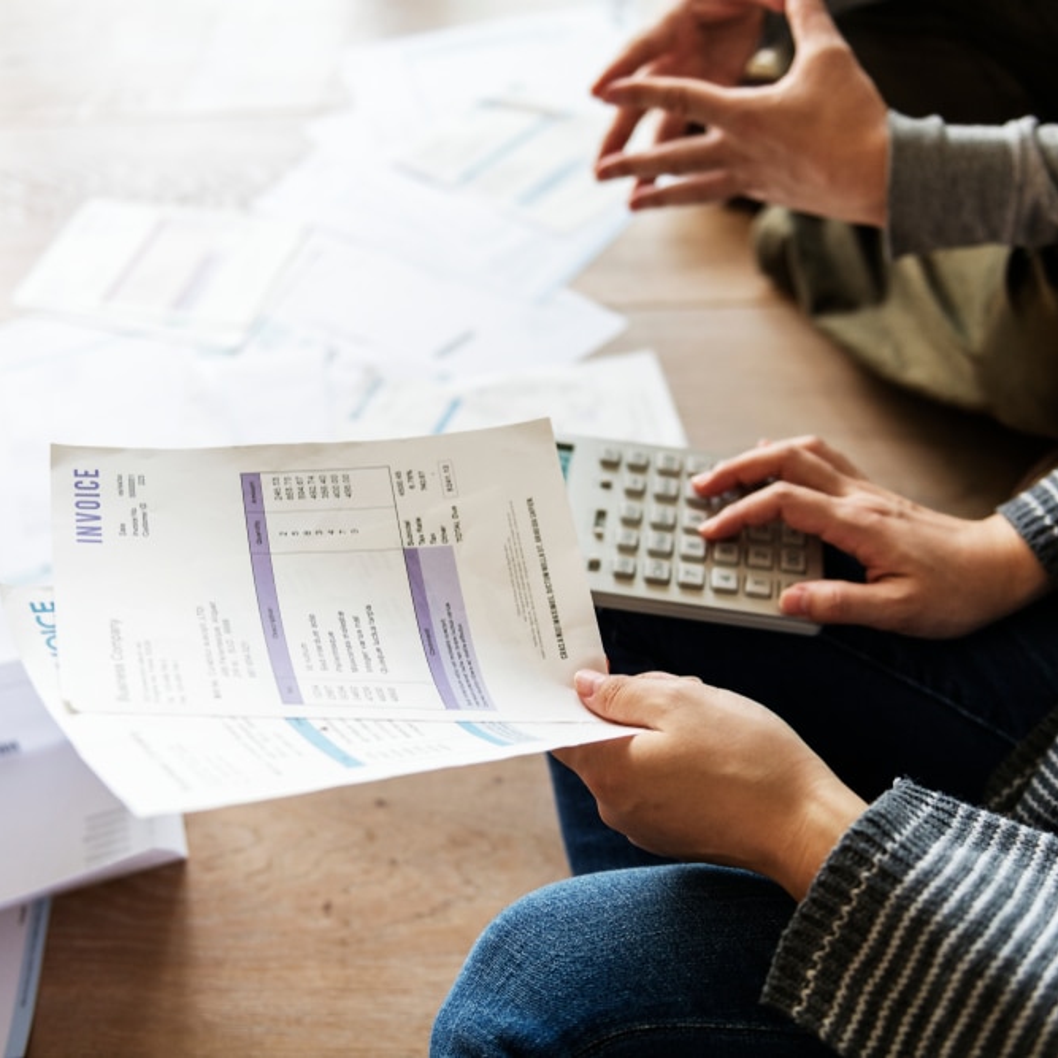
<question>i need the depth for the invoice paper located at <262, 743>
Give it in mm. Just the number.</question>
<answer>873</answer>
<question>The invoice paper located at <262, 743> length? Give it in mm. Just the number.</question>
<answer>280</answer>
